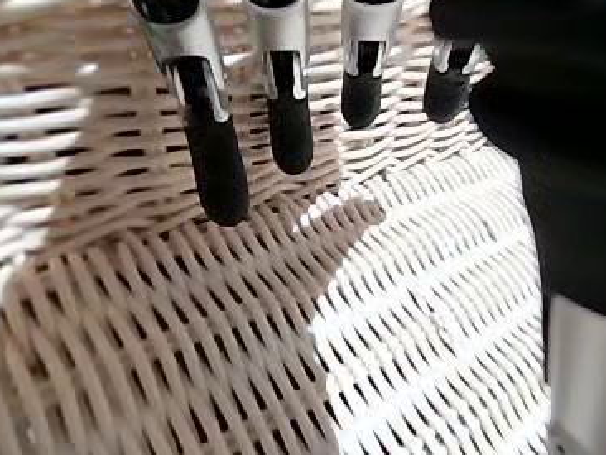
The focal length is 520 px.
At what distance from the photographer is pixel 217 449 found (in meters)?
0.143

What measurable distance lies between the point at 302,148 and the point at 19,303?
99mm

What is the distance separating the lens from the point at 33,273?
0.155m

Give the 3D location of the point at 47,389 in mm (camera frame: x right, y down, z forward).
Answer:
(-68, 43, 135)

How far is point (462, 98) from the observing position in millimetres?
162

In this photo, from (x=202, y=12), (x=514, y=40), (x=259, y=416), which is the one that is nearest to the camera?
(x=514, y=40)

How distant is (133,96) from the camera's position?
0.505 feet

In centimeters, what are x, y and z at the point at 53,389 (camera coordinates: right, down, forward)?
(-6.7, 4.4, 13.6)

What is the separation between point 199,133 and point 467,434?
0.138 meters

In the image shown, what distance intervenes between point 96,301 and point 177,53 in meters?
0.083

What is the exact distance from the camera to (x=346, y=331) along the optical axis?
0.187 metres

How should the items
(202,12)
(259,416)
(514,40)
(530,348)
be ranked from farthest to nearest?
(530,348)
(259,416)
(202,12)
(514,40)

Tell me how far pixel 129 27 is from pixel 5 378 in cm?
9.8

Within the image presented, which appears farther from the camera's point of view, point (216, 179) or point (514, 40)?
point (216, 179)

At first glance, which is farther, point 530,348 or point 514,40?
point 530,348

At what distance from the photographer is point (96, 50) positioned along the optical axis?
0.139 meters

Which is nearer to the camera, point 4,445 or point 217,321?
point 4,445

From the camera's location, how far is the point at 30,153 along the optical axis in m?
0.141

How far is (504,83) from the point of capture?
62mm

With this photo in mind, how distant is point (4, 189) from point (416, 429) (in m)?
0.147

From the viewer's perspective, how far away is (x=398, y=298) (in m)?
0.206

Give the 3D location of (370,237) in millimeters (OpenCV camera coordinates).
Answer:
(29, 4, 223)

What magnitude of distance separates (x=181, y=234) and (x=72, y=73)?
0.222ft
